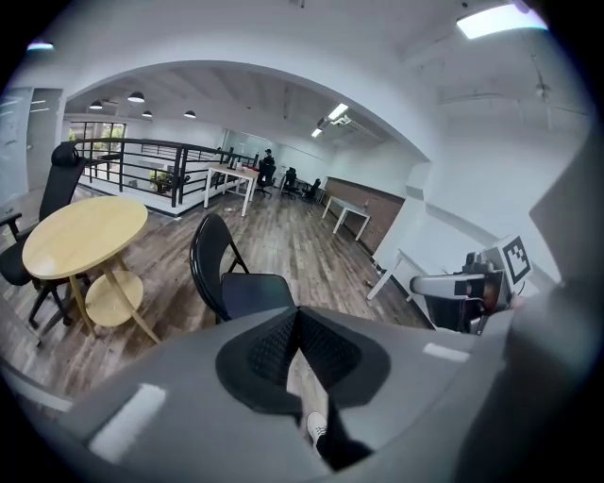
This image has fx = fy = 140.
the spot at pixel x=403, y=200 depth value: 250 cm
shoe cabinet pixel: not in frame
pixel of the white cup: no white cup in this image
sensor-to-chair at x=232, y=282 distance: 73 cm
